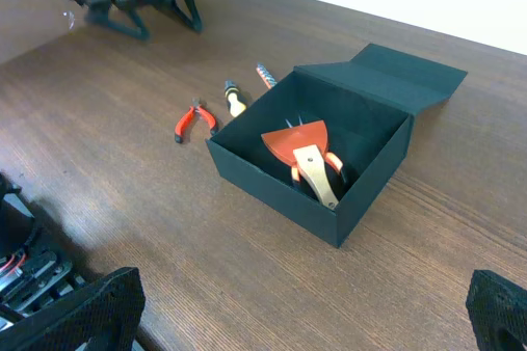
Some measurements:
<question>Determine whether the container located at (288, 189) is within 700mm of the end-effector fingertips. Reply YES or NO.</question>
<answer>YES</answer>
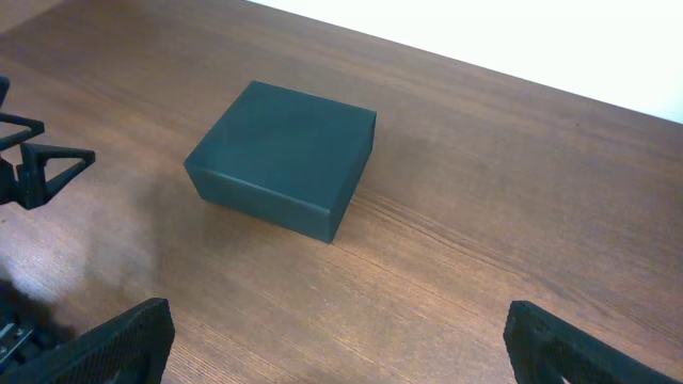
<question>Determine whether the lid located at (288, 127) is within 210mm of the end-effector fingertips. Reply YES or NO.</question>
<answer>NO</answer>
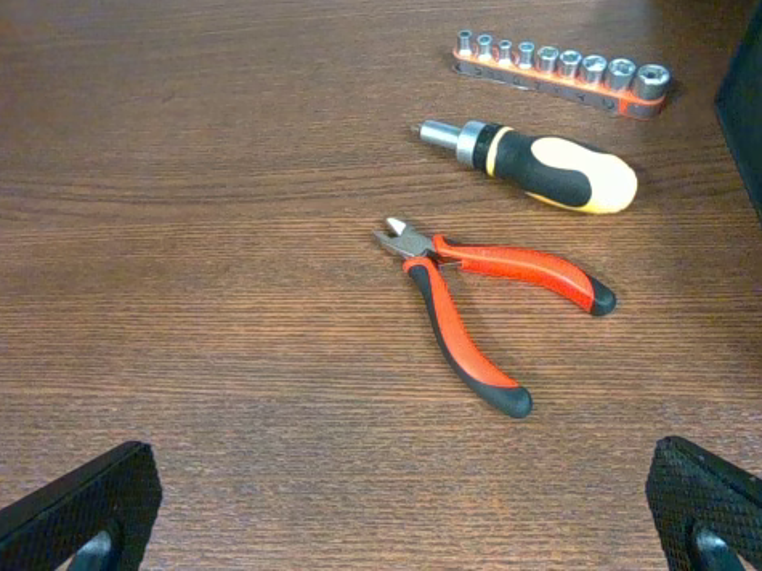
<question>Determine whether the screwdriver located at (544, 162) is within 95mm of the end-effector fingertips. Reply YES or NO.</question>
<answer>NO</answer>
